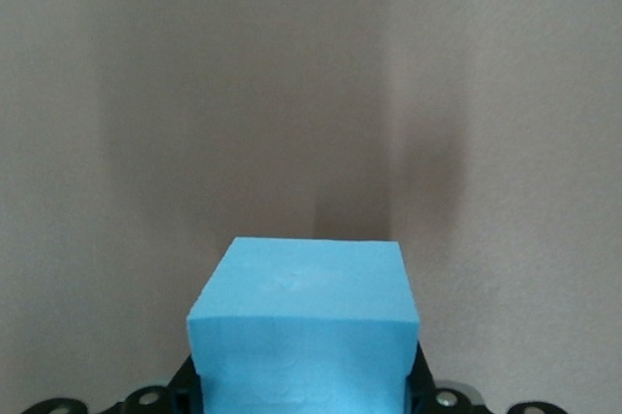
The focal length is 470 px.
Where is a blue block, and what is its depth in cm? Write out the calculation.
Position in the image: (304, 324)
Opposite edges: (193, 359), (413, 359)
Apparent span = 413 − 193 = 220 px
True span ≈ 5.6 cm
Depth = focal length × true span / apparent span = 470 × 5.6 / 220 = 12.0 cm
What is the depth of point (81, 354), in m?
0.223
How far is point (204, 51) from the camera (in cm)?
18.9
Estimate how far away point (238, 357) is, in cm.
11.9
